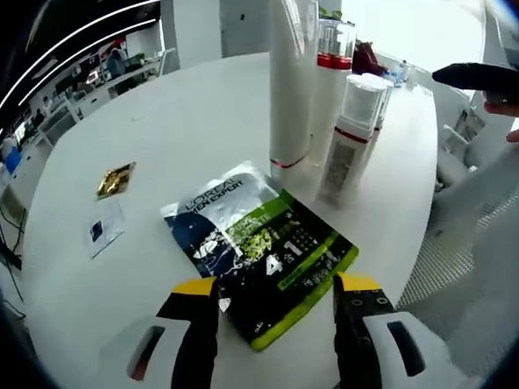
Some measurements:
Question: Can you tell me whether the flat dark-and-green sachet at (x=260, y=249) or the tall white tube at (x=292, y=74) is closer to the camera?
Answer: The tall white tube

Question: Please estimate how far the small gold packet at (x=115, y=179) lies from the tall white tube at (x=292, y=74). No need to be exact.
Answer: 11 inches

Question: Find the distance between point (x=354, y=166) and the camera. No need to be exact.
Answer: 5 inches

